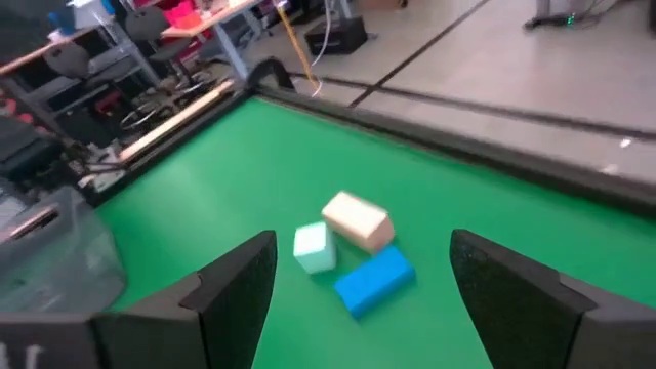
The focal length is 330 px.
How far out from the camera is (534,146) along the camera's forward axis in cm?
144.2

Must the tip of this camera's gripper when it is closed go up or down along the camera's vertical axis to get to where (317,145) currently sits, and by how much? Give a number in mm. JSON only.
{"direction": "up", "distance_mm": 76}

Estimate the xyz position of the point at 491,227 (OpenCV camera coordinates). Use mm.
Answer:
(133, 33, 271)

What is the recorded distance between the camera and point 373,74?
249.1 centimetres

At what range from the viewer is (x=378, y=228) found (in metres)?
0.28

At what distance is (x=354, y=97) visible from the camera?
2.34m

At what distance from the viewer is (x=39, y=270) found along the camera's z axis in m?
0.45

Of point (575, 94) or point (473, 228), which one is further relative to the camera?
point (575, 94)

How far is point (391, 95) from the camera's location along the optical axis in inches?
86.29

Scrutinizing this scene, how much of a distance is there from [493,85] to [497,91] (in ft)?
0.23

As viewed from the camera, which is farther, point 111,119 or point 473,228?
point 111,119

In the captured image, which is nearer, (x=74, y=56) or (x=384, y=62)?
(x=384, y=62)

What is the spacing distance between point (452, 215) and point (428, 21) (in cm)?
303.1

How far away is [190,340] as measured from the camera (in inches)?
2.14

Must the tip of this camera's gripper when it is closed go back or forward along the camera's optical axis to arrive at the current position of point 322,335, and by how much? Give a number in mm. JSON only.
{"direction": "forward", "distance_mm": 147}

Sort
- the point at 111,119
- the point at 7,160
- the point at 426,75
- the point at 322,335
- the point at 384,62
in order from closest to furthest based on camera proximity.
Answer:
the point at 322,335, the point at 7,160, the point at 426,75, the point at 384,62, the point at 111,119

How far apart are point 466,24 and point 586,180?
2777 mm

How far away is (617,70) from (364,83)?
4.713 ft

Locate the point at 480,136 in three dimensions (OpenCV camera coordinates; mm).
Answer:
(736, -244, 1609)

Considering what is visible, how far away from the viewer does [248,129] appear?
0.57 metres

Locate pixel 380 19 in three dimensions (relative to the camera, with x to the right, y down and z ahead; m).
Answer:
(0.514, -1.671, 3.296)

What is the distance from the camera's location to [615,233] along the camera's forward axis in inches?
9.17

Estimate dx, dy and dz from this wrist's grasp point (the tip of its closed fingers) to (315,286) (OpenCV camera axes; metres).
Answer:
(-0.023, 0.069, 0.182)

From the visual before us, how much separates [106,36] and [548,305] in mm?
4313

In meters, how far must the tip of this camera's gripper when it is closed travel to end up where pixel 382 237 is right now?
0.18

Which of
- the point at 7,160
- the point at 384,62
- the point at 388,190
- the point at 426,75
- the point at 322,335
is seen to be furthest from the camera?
the point at 384,62

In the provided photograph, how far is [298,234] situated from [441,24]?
294.9 centimetres
